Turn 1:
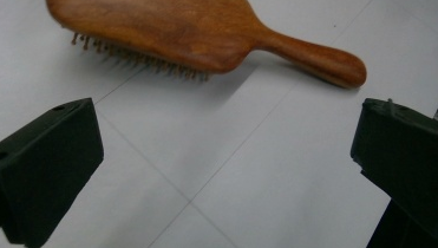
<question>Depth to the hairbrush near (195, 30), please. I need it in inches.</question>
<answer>6.5 in</answer>
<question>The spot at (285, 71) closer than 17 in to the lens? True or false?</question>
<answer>true</answer>
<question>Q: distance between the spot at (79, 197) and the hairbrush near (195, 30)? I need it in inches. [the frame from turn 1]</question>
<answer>4.9 in</answer>
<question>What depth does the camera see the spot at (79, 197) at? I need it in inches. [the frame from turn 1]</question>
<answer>5.8 in</answer>
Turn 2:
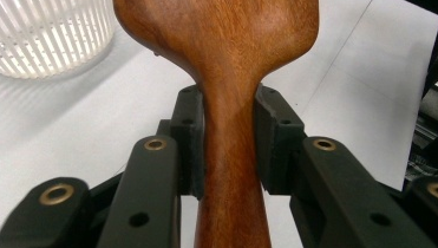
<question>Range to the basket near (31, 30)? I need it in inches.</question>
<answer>6.9 in</answer>
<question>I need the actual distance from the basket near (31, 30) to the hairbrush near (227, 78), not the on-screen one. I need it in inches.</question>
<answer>6.6 in</answer>
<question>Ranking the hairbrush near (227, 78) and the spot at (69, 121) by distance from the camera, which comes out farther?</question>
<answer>the spot at (69, 121)</answer>
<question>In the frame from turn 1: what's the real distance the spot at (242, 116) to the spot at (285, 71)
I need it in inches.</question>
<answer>2.3 in</answer>
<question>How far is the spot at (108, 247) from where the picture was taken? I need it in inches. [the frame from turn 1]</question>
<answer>5.6 in</answer>
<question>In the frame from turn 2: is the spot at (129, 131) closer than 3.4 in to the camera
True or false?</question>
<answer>false</answer>
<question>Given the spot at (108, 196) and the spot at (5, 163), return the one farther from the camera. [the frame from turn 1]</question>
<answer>the spot at (108, 196)</answer>
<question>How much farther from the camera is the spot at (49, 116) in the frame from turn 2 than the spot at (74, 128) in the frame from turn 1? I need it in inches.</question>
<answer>5.0 in</answer>
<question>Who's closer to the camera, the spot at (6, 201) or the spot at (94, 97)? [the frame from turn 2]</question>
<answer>the spot at (6, 201)</answer>
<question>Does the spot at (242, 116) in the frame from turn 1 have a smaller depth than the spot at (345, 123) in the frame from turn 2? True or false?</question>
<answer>true</answer>
